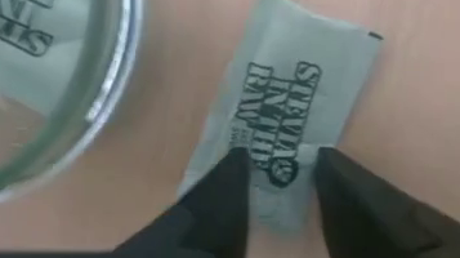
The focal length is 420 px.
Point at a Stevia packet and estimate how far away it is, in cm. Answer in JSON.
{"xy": [280, 115], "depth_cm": 10.7}
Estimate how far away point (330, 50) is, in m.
0.106
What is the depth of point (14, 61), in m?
0.087
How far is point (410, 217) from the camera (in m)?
0.070
